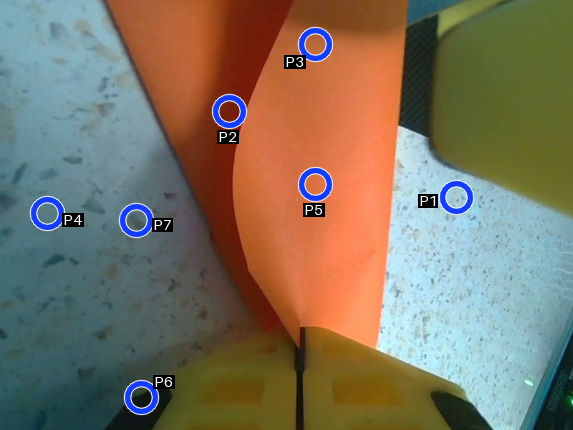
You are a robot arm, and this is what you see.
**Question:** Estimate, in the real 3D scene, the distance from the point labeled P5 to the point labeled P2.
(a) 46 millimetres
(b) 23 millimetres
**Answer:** b

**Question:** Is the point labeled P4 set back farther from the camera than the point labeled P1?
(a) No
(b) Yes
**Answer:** a

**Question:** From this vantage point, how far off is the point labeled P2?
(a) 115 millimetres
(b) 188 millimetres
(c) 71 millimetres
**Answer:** c

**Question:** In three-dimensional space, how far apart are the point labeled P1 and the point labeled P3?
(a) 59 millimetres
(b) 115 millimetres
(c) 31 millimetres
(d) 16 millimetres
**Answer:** b

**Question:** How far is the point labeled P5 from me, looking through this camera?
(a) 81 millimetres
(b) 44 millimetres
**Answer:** a

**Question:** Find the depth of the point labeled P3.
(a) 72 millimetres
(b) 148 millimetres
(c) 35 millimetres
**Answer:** a

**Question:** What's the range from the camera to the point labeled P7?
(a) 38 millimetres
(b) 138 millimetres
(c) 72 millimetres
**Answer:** c

